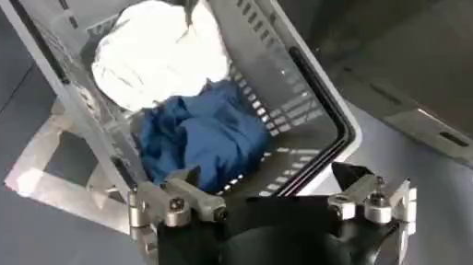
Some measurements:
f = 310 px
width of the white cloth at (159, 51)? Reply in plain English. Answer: The white cloth at (159, 51) measures 0.213 m across.
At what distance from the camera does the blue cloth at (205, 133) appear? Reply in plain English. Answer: Along the camera's viewing axis, the blue cloth at (205, 133) is 0.462 m out.
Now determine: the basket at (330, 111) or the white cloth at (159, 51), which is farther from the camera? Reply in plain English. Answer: Seen from the camera, of the basket at (330, 111) and the white cloth at (159, 51) the further one is the white cloth.
